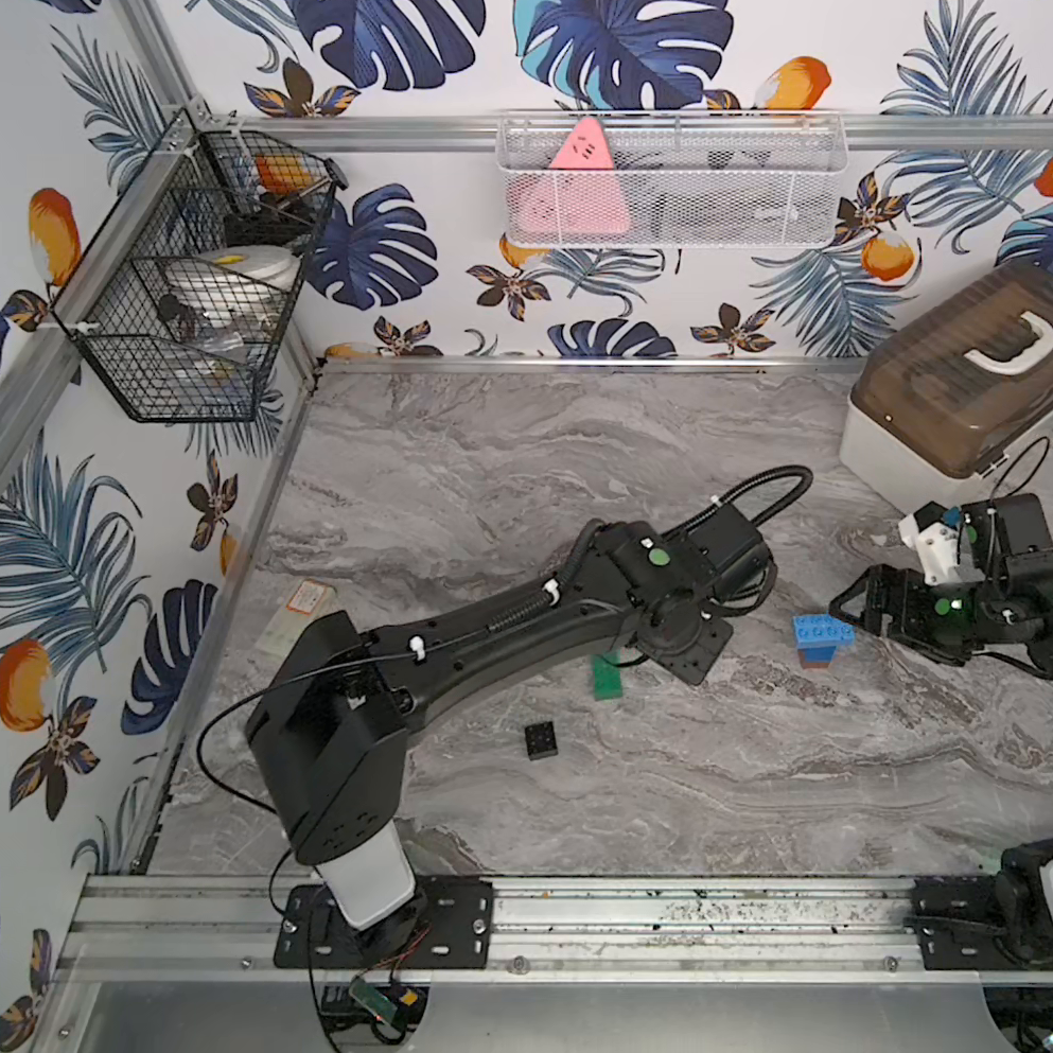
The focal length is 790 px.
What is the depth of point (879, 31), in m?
0.88
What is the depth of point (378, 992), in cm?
74.0
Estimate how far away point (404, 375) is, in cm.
123.0
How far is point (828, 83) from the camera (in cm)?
92.3
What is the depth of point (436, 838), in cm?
81.7
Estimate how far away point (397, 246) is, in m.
1.12
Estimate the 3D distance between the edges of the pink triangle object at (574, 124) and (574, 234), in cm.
12.2
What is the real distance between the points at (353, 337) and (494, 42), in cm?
53.5
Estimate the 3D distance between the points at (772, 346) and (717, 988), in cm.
86.8
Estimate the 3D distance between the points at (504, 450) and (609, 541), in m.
0.59
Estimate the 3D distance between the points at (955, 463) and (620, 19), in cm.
63.3
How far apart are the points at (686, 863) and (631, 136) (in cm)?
80.0
